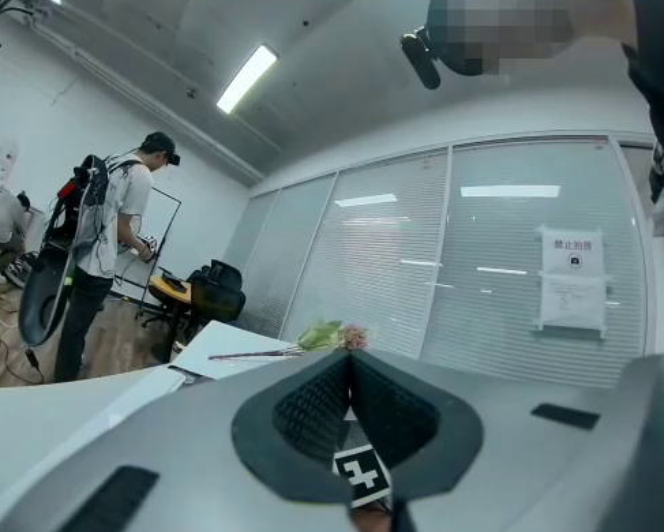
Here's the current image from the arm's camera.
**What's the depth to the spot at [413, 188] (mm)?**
~1418 millimetres

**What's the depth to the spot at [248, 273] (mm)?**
~2736 millimetres

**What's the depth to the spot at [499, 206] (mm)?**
~972 millimetres

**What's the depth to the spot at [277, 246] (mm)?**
~2454 millimetres

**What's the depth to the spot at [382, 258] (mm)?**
~1430 millimetres

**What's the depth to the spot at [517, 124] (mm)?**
~953 millimetres

